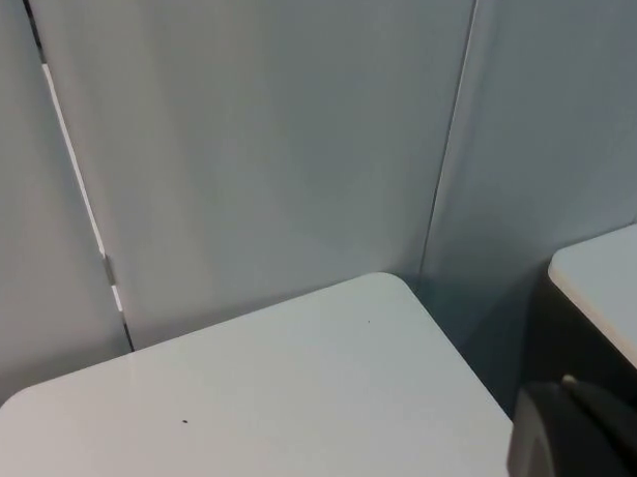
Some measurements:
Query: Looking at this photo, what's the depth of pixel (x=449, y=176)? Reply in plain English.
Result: Seen from the camera, pixel (x=449, y=176) lies at a depth of 30.6 in.
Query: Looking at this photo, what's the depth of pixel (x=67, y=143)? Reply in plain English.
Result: Seen from the camera, pixel (x=67, y=143) lies at a depth of 22.2 in.
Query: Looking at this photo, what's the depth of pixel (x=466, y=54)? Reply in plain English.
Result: Seen from the camera, pixel (x=466, y=54) lies at a depth of 26.0 in.
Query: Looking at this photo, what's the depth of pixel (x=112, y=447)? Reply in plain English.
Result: Seen from the camera, pixel (x=112, y=447) lies at a depth of 26.2 in.
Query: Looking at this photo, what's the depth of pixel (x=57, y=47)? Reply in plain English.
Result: Seen from the camera, pixel (x=57, y=47) lies at a depth of 19.9 in.
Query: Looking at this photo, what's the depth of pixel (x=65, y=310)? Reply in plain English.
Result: Seen from the camera, pixel (x=65, y=310) lies at a depth of 27.5 in.
